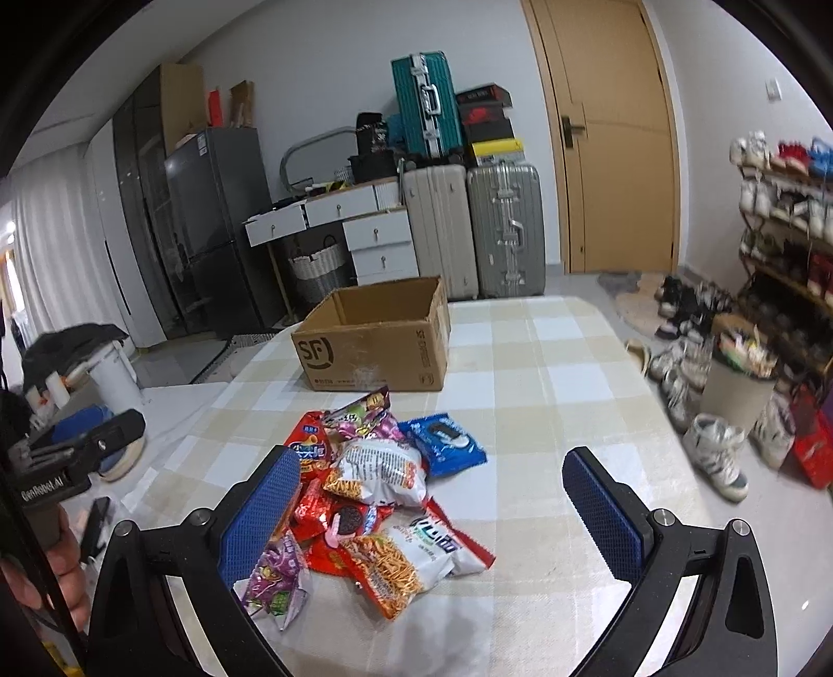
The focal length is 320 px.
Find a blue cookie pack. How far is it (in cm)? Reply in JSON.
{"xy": [443, 437], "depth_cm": 34.5}
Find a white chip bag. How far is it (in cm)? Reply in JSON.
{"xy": [379, 463], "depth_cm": 28.6}
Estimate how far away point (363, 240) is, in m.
1.832
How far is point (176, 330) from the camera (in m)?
2.591
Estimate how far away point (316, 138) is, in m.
1.959
